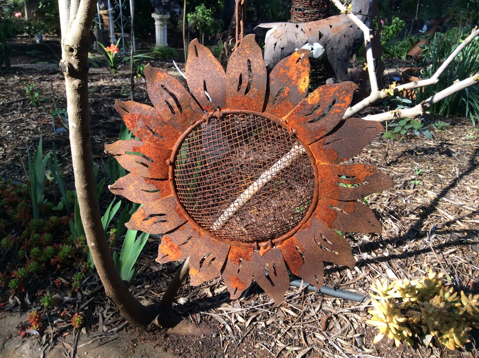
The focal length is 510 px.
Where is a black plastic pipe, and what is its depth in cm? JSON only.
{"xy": [332, 291], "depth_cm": 176.5}
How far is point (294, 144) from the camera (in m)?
1.232
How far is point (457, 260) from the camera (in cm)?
187.1
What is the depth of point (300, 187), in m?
1.290
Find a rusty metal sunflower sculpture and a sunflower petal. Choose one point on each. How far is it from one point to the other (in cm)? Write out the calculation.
Rusty metal sunflower sculpture: at (247, 169), depth ≈ 132.9 cm
Sunflower petal: at (246, 76), depth ≈ 121.8 cm
Offset in the image plane ≈ 22.1 cm
Depth offset = 132.9 - 121.8 = 11.1 cm
Total distance = √(offset in the image plane² + depth offset²) = √(22.1² + 11.1²) = 24.7 cm
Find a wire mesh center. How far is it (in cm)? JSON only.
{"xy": [240, 171], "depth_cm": 129.7}
